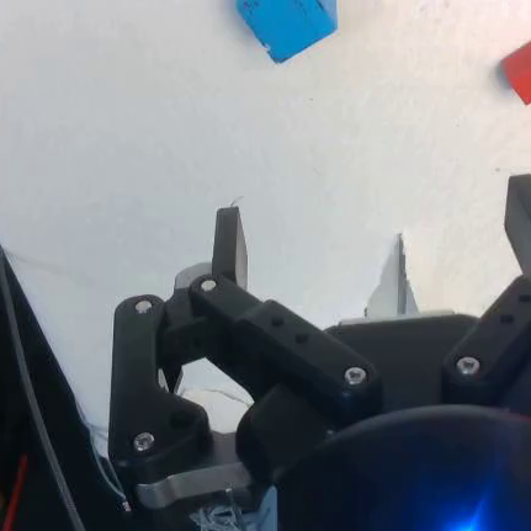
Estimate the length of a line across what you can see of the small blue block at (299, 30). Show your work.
Real span ~ 5.2 cm
Endpoints: (253, 30), (333, 30)
Apparent span = 333 - 253 = 80 px
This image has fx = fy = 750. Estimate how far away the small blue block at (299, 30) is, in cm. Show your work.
Distance = focal length * real span / apparent span = 750 * 5.2 / 80 = 48.8 cm
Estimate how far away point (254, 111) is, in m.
0.60
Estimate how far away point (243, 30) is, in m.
0.55
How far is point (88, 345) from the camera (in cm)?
82.6
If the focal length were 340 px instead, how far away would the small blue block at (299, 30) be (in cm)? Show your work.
Distance = focal length * real span / apparent span = 340 * 5.2 / 80 = 22.1 cm
